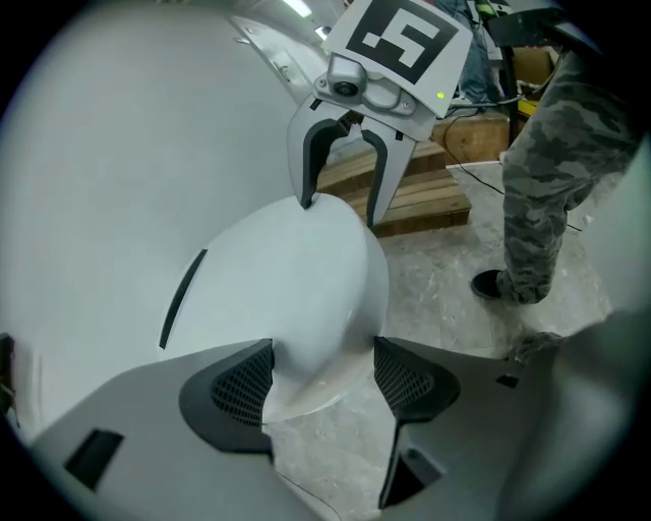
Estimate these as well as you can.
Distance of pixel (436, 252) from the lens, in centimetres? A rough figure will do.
Close to 57 cm.
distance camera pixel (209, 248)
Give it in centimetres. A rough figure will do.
Close to 40 cm.
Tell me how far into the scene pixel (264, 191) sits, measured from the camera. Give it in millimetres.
That's 903 mm.
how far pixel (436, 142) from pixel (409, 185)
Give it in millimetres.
approx 368 mm
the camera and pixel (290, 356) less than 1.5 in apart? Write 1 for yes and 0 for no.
0
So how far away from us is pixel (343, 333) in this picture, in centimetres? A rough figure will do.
8 cm from the camera.
